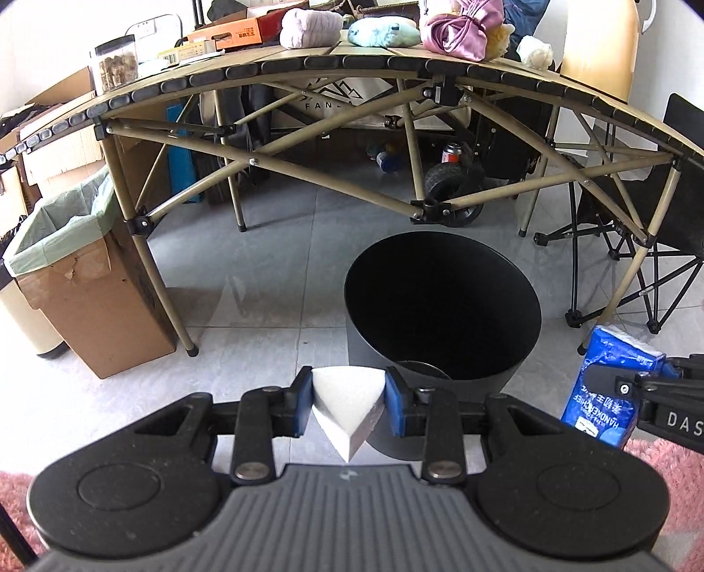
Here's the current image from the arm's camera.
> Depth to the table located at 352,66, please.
Approximately 19.7 cm.
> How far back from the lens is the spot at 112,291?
I'd say 44.7 cm.
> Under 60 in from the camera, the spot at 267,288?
yes
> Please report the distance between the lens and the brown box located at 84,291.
About 40.9 cm from the camera.
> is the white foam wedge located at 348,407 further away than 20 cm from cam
no
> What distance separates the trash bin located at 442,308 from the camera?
The camera is 48.5 cm from the trash bin located at 442,308.
